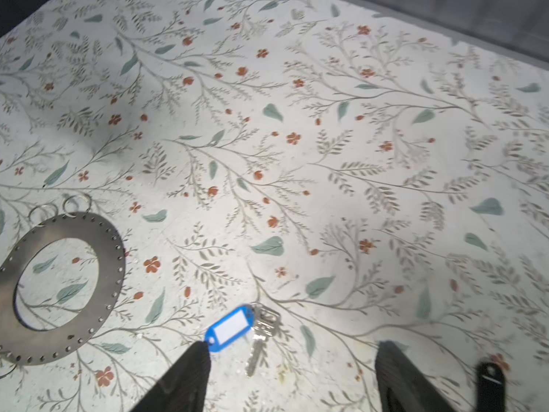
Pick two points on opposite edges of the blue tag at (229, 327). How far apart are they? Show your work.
Real span ≈ 2.3 cm
Edges: (222, 317), (237, 339)
Span in pixels = √((237 − 222)² + (339 − 317)²) = 27 px
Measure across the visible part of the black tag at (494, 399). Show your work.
Real span ≈ 2.2 cm
Edges: (475, 399), (505, 400)
Span in pixels = √((505 − 475)² + (400 − 399)²) = 30 px
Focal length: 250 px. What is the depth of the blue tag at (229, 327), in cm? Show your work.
Distance from the camera = focal length × real span ÷ span in pixels = 250 × 2.3 ÷ 27 = 21.3 cm
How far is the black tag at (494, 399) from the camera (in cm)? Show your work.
Distance from the camera = focal length × real span ÷ span in pixels = 250 × 2.2 ÷ 30 = 18.3 cm
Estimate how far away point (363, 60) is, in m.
0.329
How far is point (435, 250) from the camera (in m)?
0.240
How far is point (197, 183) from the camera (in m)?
0.281
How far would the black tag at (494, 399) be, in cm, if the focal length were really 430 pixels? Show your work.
Distance from the camera = focal length × real span ÷ span in pixels = 430 × 2.2 ÷ 30 = 31.5 cm
